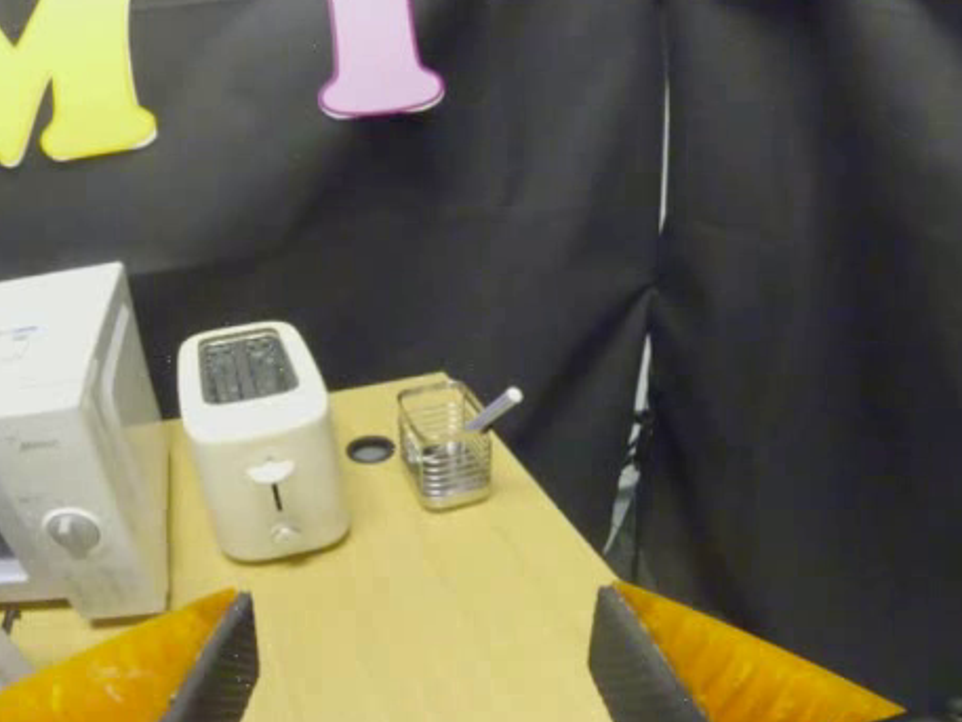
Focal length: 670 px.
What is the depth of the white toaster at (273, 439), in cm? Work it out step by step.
Actual span ~ 11.1 cm
Opposite edges: (194, 455), (330, 428)
Span in pixels = sqrt((330 - 194)**2 + (455 - 428)**2) = 139 px
Distance from the camera = focal length * actual span / span in pixels = 670 * 11.1 / 139 = 53.5 cm
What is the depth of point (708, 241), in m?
0.872
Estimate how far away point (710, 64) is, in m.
0.766
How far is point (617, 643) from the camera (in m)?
0.118
